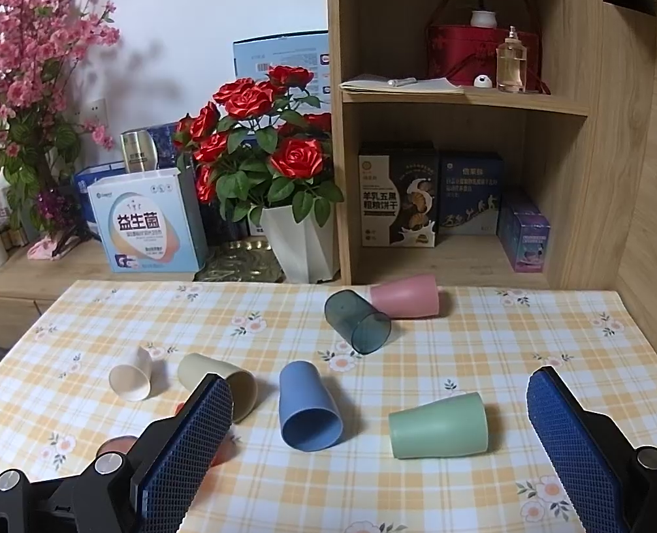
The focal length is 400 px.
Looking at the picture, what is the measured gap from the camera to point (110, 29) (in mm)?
752

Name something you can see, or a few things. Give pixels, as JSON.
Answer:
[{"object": "blue cup", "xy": [309, 415]}]

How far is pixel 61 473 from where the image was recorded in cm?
40.5

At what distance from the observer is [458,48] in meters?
0.707

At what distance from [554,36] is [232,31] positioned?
77.1 cm

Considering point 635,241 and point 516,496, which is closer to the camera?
point 516,496

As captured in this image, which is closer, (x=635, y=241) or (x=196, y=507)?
(x=196, y=507)

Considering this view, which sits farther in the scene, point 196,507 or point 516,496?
point 196,507

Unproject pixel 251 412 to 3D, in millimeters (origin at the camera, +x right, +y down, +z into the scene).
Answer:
(-106, 193, 509)

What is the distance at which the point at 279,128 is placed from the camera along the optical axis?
0.611 m

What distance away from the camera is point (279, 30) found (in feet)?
2.916

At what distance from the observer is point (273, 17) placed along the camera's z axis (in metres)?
0.873

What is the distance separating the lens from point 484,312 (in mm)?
661

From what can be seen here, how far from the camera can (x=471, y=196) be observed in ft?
3.035

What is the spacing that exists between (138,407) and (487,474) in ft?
1.565

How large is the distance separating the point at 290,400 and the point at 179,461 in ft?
1.235

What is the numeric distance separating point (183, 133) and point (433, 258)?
0.606 metres

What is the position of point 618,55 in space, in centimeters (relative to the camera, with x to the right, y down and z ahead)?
(46.5, -35.7, 47.0)
